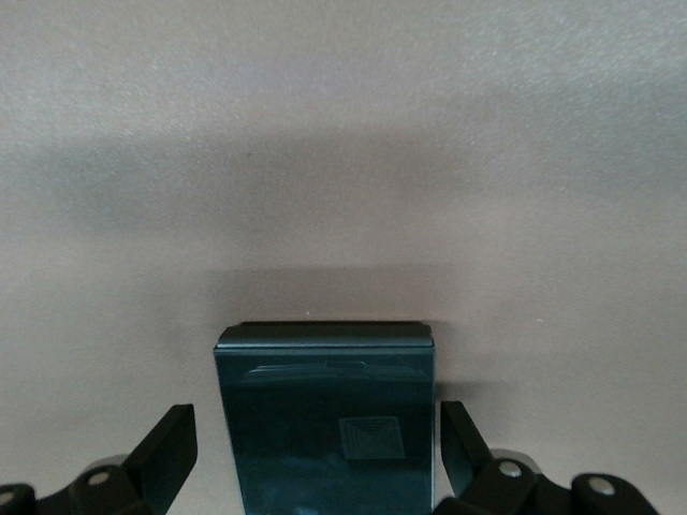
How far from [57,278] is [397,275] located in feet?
0.393

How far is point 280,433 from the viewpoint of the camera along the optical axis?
0.436ft

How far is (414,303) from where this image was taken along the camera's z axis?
135mm

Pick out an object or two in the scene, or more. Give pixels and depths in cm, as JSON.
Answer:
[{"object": "phone", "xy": [322, 418], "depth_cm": 13.0}]

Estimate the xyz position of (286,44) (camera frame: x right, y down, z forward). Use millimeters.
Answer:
(-17, -60, 115)

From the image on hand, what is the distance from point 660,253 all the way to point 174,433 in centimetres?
15.9

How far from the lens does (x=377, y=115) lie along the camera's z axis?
0.388ft

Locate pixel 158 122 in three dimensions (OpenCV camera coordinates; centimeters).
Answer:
(-5.7, -4.1, 12.5)

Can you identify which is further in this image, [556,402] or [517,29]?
[556,402]

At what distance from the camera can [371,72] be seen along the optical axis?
0.115 m

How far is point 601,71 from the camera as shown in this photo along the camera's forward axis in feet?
0.357

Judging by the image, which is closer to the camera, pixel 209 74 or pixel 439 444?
pixel 209 74

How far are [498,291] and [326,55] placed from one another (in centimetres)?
8.7

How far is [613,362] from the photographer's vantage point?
0.439ft

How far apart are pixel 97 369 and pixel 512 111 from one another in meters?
0.169

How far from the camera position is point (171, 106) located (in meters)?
0.124

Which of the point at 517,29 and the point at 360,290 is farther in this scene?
the point at 360,290

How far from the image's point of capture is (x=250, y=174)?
0.418 feet
